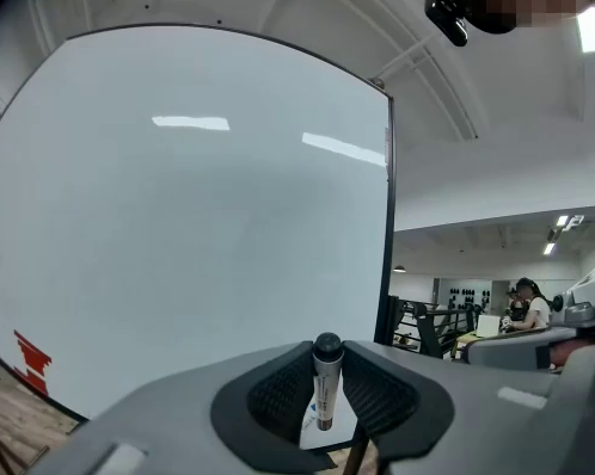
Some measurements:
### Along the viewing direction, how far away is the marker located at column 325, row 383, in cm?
~9.0 cm

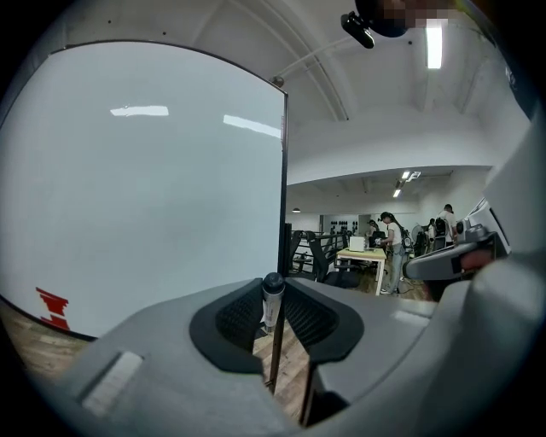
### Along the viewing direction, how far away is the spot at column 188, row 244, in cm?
~24.1 cm

